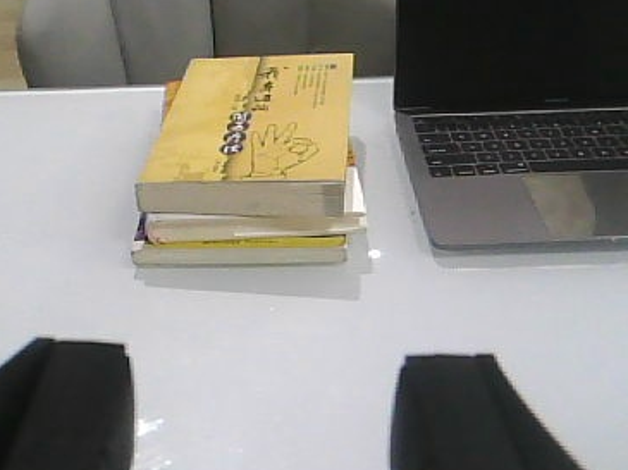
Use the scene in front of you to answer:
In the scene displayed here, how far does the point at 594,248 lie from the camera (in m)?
0.618

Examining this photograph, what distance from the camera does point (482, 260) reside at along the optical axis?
609mm

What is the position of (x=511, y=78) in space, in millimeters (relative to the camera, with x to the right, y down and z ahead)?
(179, -142, 772)

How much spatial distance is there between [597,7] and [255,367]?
45.9cm

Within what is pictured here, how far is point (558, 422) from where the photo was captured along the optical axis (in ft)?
1.600

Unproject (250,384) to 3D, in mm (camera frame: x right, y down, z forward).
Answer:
(-39, 90, 511)

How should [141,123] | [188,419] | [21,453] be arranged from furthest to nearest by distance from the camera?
[141,123], [188,419], [21,453]

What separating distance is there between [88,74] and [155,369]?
60.9cm

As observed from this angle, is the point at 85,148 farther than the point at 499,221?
Yes

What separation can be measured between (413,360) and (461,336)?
443 millimetres

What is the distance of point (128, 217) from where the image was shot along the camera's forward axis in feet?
2.153

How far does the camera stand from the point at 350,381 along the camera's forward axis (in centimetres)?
51.3

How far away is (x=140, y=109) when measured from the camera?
80.8 centimetres

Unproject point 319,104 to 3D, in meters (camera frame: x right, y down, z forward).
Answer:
(0.004, -0.103, 0.660)

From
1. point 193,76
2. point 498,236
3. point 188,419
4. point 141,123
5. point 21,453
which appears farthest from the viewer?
point 141,123

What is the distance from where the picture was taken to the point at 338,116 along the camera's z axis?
25.27 inches

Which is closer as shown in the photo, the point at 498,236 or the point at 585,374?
the point at 585,374

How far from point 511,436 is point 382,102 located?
73.5cm

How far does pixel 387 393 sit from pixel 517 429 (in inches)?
16.31

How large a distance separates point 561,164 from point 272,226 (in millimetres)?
257

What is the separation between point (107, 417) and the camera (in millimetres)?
96

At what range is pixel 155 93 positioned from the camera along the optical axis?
834mm

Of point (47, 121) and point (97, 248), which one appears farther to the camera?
point (47, 121)
